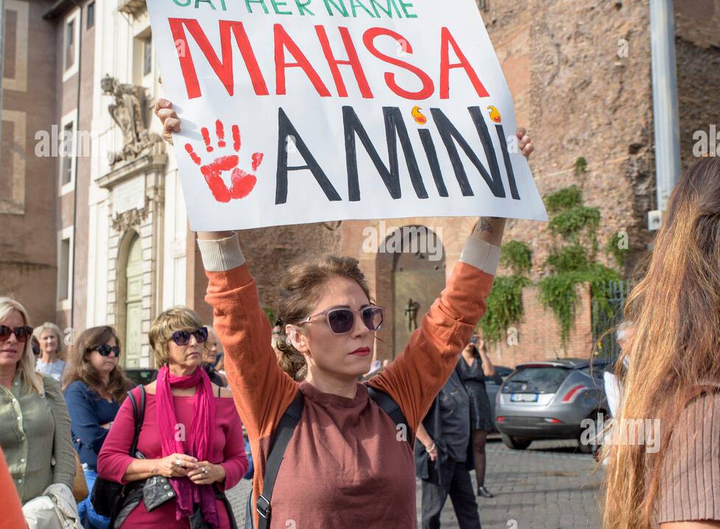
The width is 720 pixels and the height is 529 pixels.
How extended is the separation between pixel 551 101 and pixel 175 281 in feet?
39.5

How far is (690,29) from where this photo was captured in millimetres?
21802

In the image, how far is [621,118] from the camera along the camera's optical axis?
21.4 m

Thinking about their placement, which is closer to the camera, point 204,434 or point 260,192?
point 260,192

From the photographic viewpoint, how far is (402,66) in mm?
2970

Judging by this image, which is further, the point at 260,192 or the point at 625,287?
the point at 625,287

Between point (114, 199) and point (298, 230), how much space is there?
7208 millimetres

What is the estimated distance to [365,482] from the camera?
2.54 metres

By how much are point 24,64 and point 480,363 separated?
3136cm

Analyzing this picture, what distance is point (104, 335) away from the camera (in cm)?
551

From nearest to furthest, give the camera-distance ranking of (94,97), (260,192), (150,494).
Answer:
(260,192) < (150,494) < (94,97)

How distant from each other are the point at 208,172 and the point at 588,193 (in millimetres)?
20421

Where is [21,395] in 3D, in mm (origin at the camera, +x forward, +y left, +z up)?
(4340, 1621, -630)

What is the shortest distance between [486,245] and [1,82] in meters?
27.0

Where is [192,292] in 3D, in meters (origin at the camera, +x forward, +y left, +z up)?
(25.37, 4.73, -0.81)

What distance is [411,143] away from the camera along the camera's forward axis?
9.31 ft

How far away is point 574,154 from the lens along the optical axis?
22.6m

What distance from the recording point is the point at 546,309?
21.4 m

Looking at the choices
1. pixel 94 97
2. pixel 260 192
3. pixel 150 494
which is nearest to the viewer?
pixel 260 192

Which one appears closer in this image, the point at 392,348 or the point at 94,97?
the point at 392,348

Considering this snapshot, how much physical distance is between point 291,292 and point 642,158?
19.6 m

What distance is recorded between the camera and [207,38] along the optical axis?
286 cm

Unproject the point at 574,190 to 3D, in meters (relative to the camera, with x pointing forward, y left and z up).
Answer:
(22.17, -5.41, 1.85)
